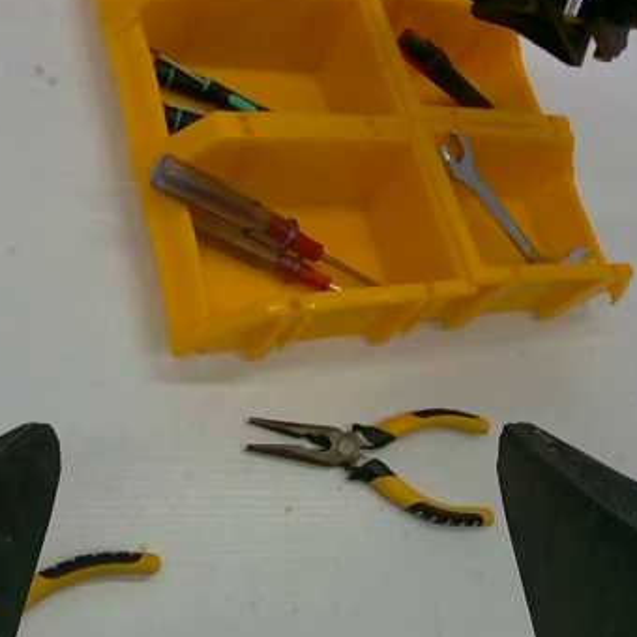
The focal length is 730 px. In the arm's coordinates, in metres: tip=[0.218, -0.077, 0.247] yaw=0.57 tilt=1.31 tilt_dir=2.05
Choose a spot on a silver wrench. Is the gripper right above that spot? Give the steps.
Silver wrench: at (497, 207)
Spot straight below the gripper: (124, 581)
Offset right in the image: about 0.220 m
Offset up in the image: about 0.249 m
Image right, in the arm's axes = (cos(yaw), sin(yaw)) = (cos(0.57), sin(0.57)) = (0.842, 0.540)
Image up, in the arm's axes = (-sin(yaw), cos(yaw)) = (-0.540, 0.842)
Move = offset right * image right + offset up * image up = 0.220 * (0.842, 0.540) + 0.249 * (-0.540, 0.842) = (0.051, 0.328) m
Goal = tip + move = (0.218, -0.077) + (0.051, 0.328) = (0.269, 0.251) m
Length of the move = sqrt(0.051^2 + 0.328^2) = 0.332 m
Lined up (within 0.02 m)? 0.332 >= 0.02, so no
